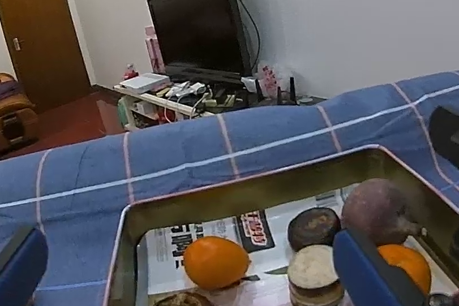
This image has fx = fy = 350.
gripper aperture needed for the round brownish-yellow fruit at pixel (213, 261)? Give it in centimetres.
4.1 cm
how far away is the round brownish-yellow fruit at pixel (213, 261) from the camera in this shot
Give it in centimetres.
20.1 cm
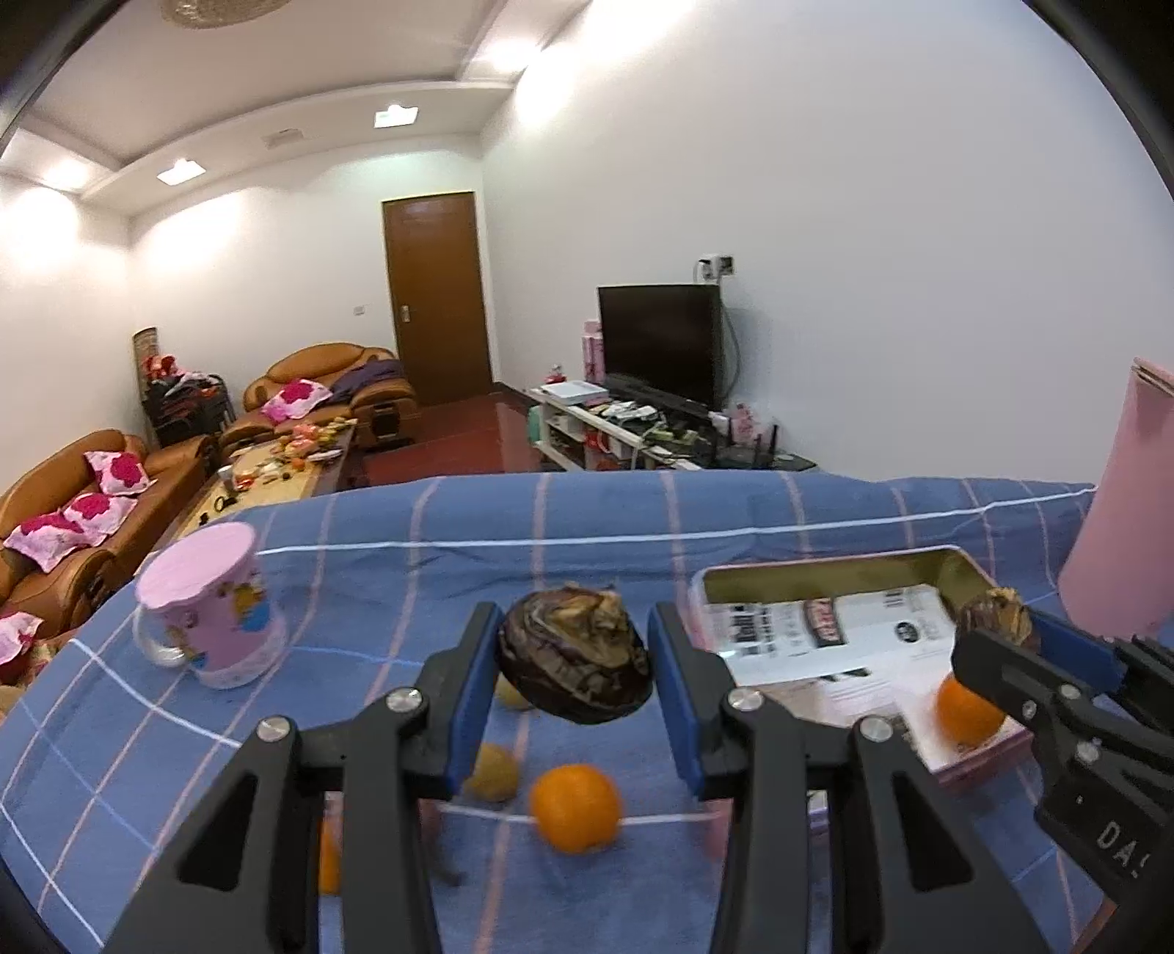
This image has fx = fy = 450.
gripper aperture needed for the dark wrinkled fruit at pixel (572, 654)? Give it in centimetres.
3.2 cm
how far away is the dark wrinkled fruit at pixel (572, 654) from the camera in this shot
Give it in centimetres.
9.9 cm
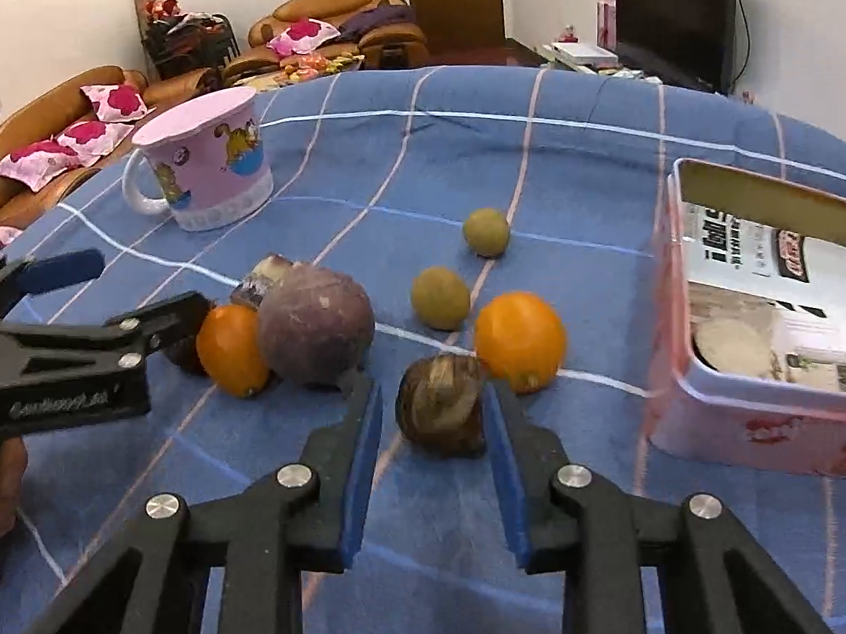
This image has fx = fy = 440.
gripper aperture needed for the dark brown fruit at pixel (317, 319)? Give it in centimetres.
4.4 cm
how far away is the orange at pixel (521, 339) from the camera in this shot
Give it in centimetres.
15.6 cm
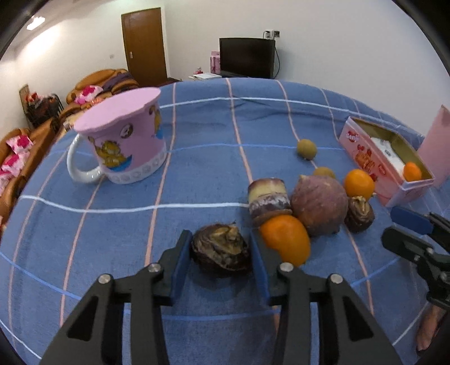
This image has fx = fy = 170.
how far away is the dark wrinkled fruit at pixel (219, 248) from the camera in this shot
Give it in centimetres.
9.9 cm
